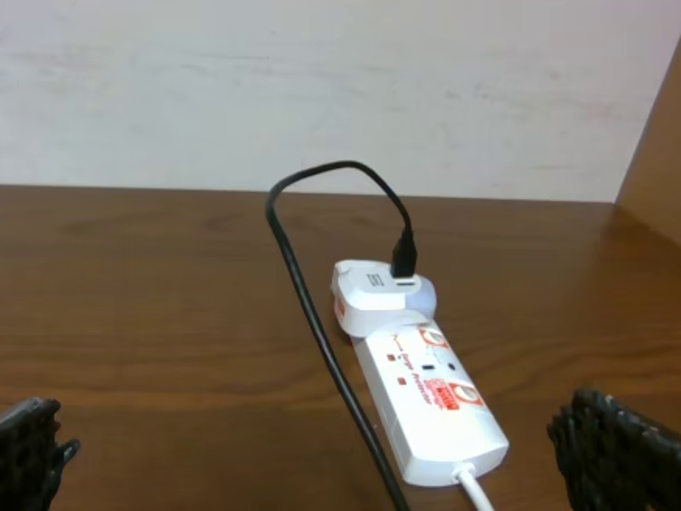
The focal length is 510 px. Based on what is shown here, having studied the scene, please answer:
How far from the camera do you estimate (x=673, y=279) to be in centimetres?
55.5

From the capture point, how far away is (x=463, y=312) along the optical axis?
1.460 ft

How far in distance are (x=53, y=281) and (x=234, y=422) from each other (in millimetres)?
215

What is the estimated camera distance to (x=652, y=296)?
0.518 m

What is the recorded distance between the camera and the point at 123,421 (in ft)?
0.956

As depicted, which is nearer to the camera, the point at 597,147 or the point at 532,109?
the point at 532,109

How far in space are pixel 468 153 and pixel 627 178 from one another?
0.242 m

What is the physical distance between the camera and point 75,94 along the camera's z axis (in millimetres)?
524

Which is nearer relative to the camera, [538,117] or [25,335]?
[25,335]

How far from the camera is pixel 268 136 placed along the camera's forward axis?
23.47 inches

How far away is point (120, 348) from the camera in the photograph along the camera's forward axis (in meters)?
0.344

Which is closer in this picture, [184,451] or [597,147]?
[184,451]

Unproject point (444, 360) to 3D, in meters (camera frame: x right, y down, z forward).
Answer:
(0.069, 0.070, 0.345)

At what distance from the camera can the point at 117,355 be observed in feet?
1.107

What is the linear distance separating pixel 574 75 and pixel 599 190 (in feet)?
0.589

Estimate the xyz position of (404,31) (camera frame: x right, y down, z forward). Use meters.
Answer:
(0.070, -0.249, 0.571)

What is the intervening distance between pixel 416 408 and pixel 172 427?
146 millimetres

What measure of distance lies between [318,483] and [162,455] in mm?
89

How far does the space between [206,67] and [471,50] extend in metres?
0.304

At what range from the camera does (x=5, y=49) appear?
486mm

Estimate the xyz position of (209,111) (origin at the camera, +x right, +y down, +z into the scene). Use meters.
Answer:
(-0.150, -0.164, 0.567)

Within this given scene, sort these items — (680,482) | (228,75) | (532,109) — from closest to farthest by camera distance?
(680,482) → (228,75) → (532,109)

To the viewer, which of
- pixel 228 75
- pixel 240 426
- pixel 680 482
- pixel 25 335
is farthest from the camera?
pixel 228 75
